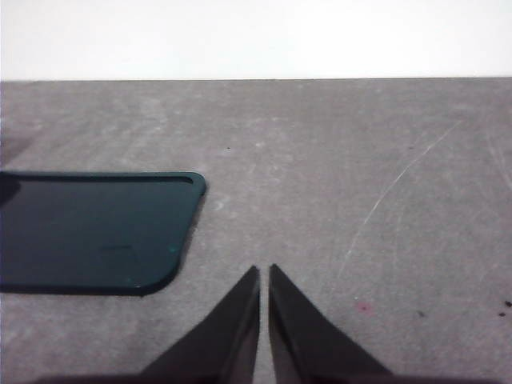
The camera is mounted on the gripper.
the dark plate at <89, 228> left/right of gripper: left
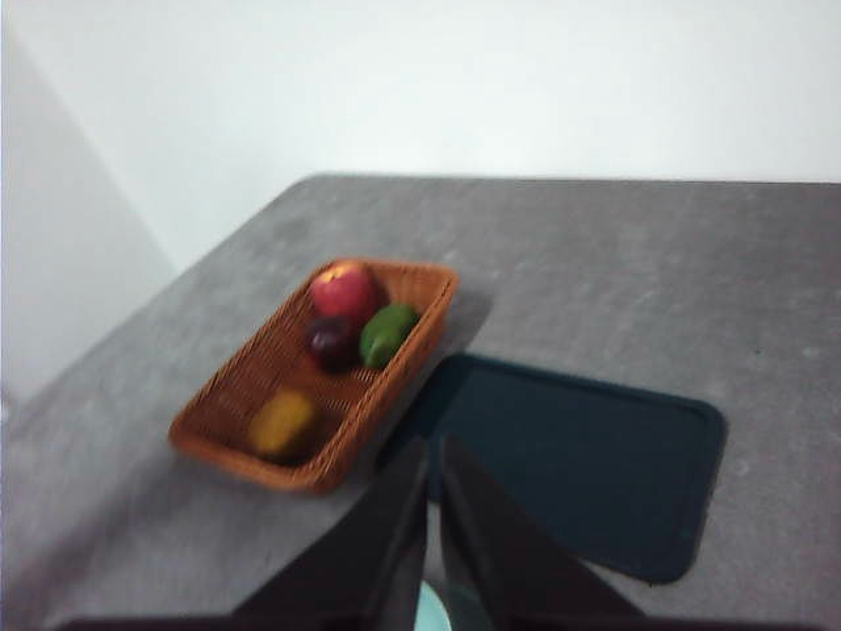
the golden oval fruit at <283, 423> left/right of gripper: left
